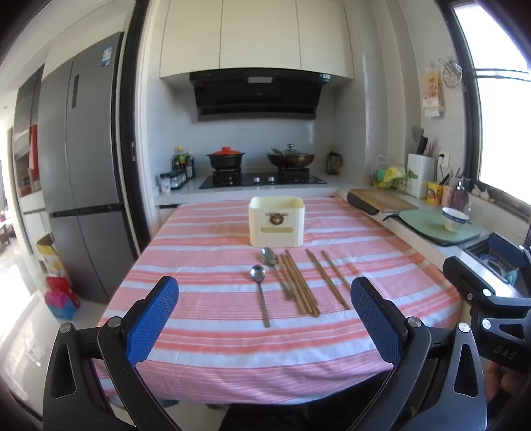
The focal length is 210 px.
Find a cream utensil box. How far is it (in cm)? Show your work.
Position in the image: (275, 219)
Opposite edges: (249, 221), (303, 221)
Span in pixels = 303 - 249 = 54 px
Physical span: about 15.7 cm
Depth = focal length * physical span / span in pixels = 210 * 15.7 / 54 = 61.1 cm
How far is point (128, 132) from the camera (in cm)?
78.4
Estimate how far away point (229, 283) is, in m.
0.457
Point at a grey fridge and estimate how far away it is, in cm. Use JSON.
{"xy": [93, 232], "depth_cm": 95.6}
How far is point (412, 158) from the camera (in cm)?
92.3
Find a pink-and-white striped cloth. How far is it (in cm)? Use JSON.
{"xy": [214, 352], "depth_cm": 27.9}
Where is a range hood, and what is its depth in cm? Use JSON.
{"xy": [225, 93], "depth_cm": 118.9}
